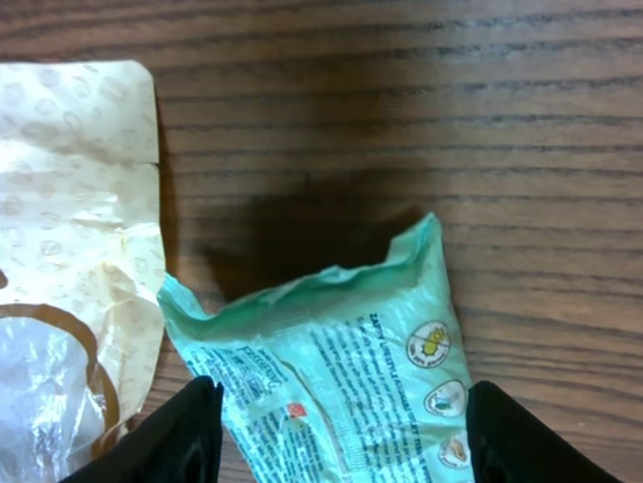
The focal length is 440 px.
- How long would a straight line from the beige pouch located at 46,230 to the table located at 605,134 be? Answer in a sentence.
- The direct distance between the beige pouch located at 46,230 and the table located at 605,134 works out to 6.1 inches.
- By what amount is point 634,412 deeper than the table located at 605,134? Answer in a sentence.
- Relative to the table located at 605,134, point 634,412 is further back by 1.1 inches.
- is the camera less than 12 inches away from point 57,142
Write 1 for yes and 0 for no.
- 1
- Measure the straight-line distance from point 634,412 to point 332,317. Tell me briefly.
- Point 634,412 and point 332,317 are 4.4 inches apart.
- How far from the camera would you say the beige pouch located at 46,230 is? Answer in a sentence.
- The beige pouch located at 46,230 lies at roughly 5.1 inches from the camera.
